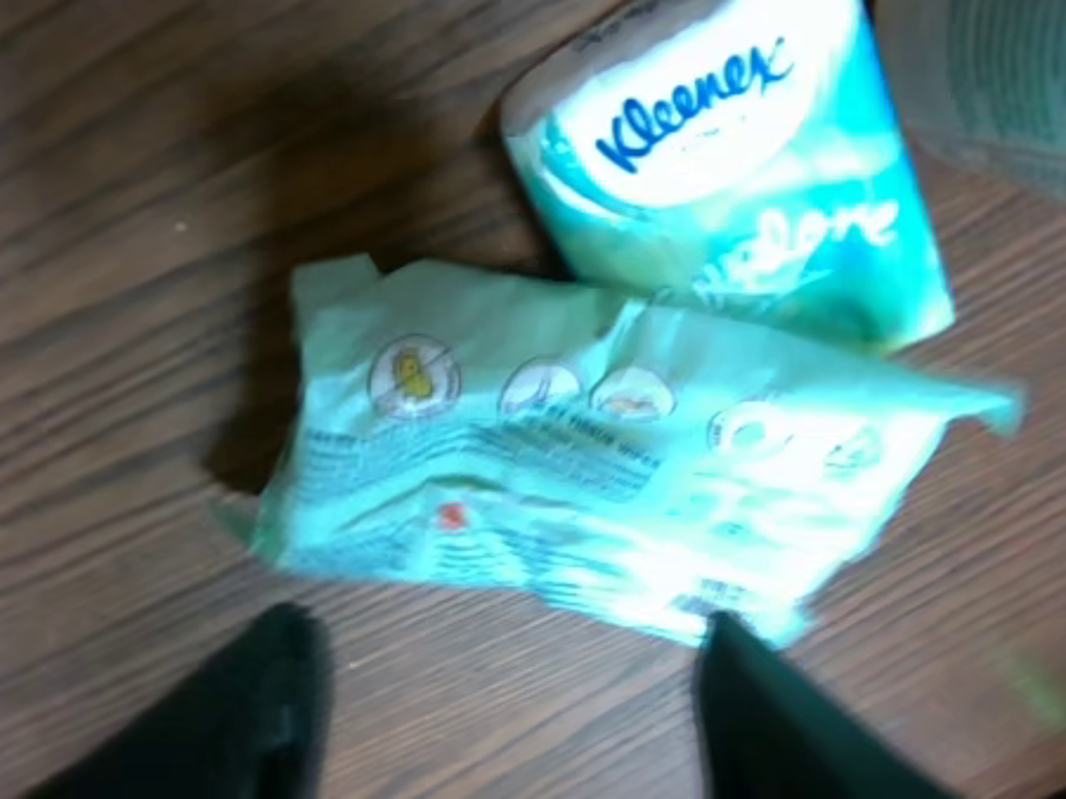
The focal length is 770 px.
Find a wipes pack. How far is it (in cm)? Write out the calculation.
Pixel: (707, 150)
Endpoints: (549, 228), (895, 122)
Size in the image = sqrt((895 - 549)^2 + (228 - 122)^2) = 362 px
Physical size ≈ 5.8 cm
Depth = focal length * physical size / size in the image = 770 * 5.8 / 362 = 12.3 cm
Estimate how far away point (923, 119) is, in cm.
13.8
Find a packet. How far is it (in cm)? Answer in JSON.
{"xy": [599, 447], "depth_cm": 12.0}
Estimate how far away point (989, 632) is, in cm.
24.9
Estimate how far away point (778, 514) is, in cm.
12.6
